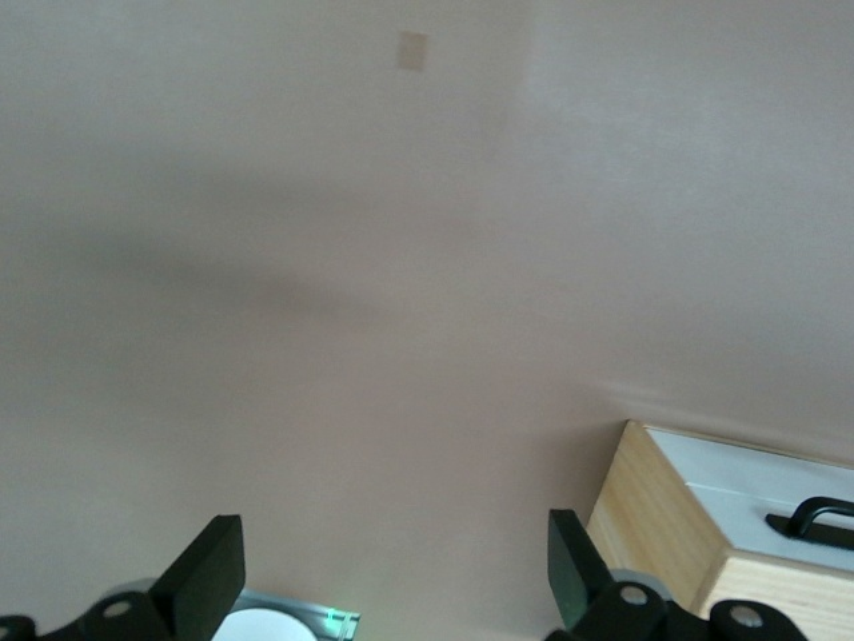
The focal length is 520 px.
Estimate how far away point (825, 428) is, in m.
0.572
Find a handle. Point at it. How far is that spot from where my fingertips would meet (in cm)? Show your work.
Where the fingertips would meet: at (398, 522), depth ≈ 16.4 cm
Handle: at (810, 514), depth ≈ 41.8 cm
Forward = object depth − fingertip depth = 41.8 − 16.4 = 25.4 cm
Right of the fingertips ≈ 32.0 cm
Down from the fingertips ≈ 9.1 cm
Distance = √(forward² + right² + down²) = √(25.4² + 32.0² + 9.1²) = 41.9 cm
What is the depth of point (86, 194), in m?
0.484
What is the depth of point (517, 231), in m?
0.497
